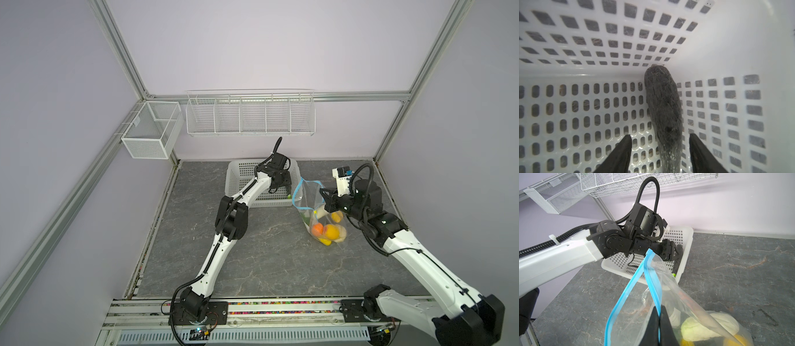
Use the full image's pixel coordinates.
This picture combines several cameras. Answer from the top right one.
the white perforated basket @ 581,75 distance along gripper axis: 3.1cm
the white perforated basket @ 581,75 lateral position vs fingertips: 7.6cm left
